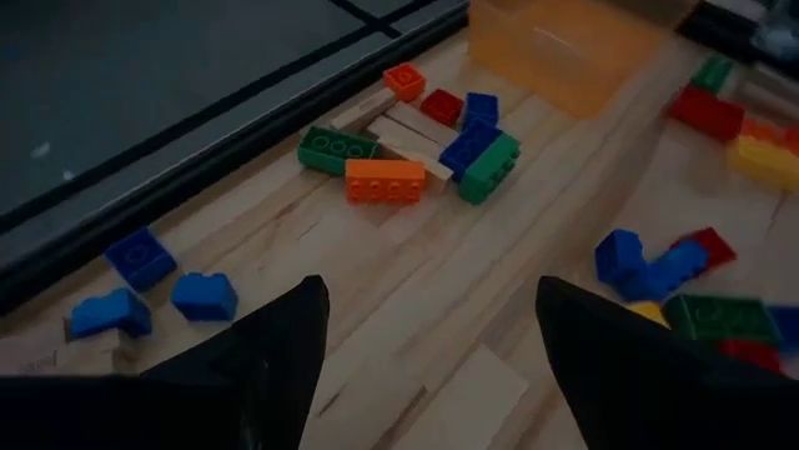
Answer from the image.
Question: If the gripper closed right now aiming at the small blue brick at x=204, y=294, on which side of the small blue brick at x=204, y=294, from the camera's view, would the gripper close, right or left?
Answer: Right.

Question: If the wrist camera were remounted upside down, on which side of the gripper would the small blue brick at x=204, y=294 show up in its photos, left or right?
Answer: Right.

